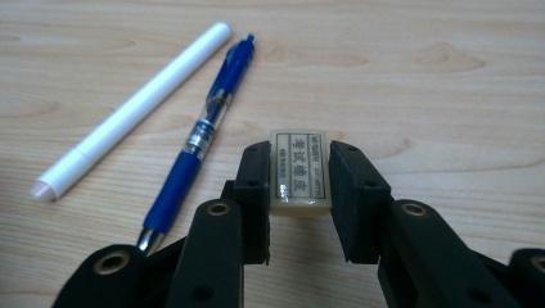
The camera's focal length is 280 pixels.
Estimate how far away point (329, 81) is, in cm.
16.7
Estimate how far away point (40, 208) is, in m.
0.140
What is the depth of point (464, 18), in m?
0.186
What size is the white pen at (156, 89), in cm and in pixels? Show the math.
True size ~ 14.5 cm
Edges: (36, 198), (227, 26)
Apparent size = sqrt((227 - 36)**2 + (198 - 26)**2) = 257 px
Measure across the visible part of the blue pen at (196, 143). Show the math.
True size ~ 1.1 cm
Edges: (187, 139), (207, 148)
Apparent size = sqrt((207 - 187)**2 + (148 - 139)**2) = 22 px
